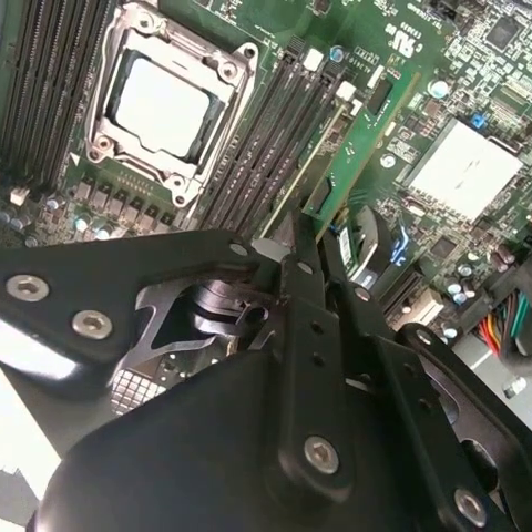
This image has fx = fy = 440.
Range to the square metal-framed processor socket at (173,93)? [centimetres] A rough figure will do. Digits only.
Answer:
23
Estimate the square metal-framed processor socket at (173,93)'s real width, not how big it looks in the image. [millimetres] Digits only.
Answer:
77
